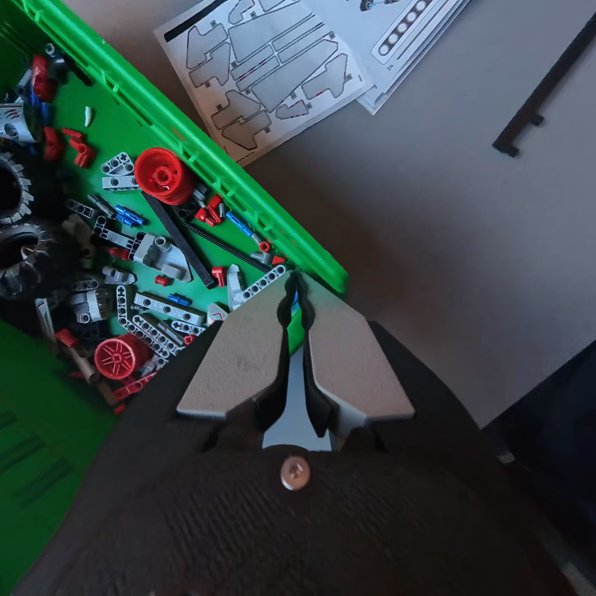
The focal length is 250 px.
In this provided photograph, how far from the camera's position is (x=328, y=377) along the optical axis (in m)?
0.074

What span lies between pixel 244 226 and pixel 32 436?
0.633 feet

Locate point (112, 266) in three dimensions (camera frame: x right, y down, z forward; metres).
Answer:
(-0.146, -0.025, 0.197)

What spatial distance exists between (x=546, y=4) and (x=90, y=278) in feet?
1.218

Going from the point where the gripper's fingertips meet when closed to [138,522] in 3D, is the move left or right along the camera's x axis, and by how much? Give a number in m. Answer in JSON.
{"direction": "left", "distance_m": 0.027}

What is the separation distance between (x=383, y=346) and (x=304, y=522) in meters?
0.055

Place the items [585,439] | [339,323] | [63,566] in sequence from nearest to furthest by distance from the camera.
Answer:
[63,566] < [339,323] < [585,439]

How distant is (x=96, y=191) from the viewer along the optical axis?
0.193 meters

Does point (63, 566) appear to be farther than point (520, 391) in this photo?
No

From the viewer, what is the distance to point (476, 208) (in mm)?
180

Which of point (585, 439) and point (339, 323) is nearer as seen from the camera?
point (339, 323)

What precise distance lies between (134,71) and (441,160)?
0.608 feet

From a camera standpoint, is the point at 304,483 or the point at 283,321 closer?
the point at 304,483

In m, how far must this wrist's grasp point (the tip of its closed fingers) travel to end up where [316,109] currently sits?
0.125

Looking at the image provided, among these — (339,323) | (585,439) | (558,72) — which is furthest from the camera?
(585,439)

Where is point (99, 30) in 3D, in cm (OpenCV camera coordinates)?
(-14.6, -19.7, 18.4)

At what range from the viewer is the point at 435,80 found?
0.571ft

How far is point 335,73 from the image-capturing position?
0.580ft

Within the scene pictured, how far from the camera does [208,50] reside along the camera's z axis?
0.181m

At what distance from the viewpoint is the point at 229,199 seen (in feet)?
0.451

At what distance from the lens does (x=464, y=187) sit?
17.9cm

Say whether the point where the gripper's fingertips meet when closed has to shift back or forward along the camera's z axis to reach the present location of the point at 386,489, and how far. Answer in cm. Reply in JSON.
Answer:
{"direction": "back", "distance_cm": 10.5}

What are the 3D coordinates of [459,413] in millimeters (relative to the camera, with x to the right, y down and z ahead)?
(42, 30, 64)

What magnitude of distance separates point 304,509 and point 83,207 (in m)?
0.244

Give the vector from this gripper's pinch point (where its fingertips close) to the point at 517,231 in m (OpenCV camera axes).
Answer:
(0.158, -0.033, 0.028)

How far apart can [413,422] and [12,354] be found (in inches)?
10.49

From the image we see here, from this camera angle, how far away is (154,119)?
0.118 meters
